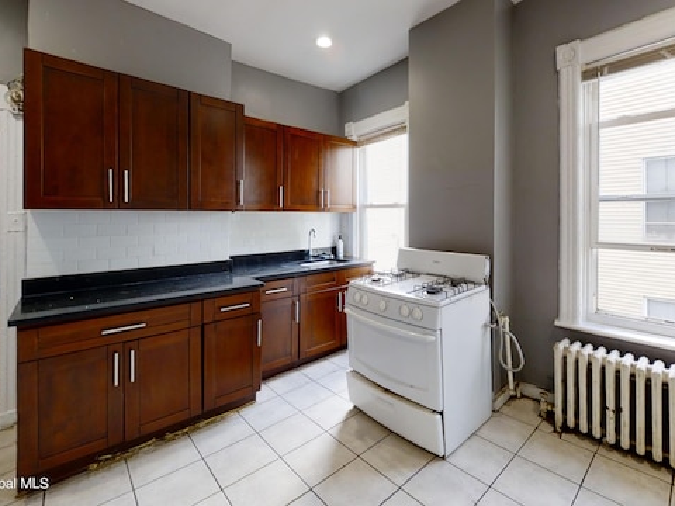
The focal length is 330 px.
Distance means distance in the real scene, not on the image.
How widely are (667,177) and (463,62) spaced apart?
1526mm

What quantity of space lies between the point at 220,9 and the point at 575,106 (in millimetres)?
2647

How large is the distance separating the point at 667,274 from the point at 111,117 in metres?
3.54

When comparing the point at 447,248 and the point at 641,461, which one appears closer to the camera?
the point at 641,461

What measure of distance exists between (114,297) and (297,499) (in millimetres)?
1586

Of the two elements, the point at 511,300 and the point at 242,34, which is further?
the point at 242,34

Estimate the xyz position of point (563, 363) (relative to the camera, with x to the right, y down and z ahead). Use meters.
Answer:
(1.46, 0.71, 1.96)

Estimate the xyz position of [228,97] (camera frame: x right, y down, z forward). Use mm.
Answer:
(-910, -1349, 3021)

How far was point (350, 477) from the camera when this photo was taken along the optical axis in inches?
70.1

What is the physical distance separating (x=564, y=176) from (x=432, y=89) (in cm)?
122

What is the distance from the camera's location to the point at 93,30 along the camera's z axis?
248cm

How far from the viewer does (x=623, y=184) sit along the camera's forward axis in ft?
6.27

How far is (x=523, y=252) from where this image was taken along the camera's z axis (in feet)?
7.66

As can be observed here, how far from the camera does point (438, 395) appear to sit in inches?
70.6

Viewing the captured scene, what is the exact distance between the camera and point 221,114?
268 centimetres

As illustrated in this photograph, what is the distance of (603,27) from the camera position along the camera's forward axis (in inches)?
74.3

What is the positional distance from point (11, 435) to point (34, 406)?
91 centimetres

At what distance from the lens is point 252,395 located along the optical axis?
101 inches

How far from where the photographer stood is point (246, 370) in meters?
2.52

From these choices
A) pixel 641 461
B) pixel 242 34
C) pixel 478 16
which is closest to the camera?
pixel 641 461

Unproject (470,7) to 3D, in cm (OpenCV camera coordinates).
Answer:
(97, -176, 227)

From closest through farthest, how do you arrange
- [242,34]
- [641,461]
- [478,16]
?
[641,461] → [478,16] → [242,34]

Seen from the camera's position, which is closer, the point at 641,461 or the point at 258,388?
the point at 641,461
